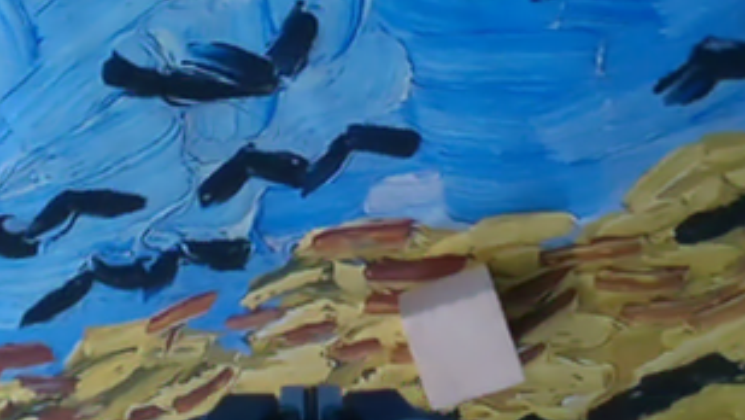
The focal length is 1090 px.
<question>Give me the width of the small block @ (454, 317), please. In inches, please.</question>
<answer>1.1in</answer>
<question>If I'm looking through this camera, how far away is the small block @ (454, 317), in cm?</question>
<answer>32.3cm</answer>
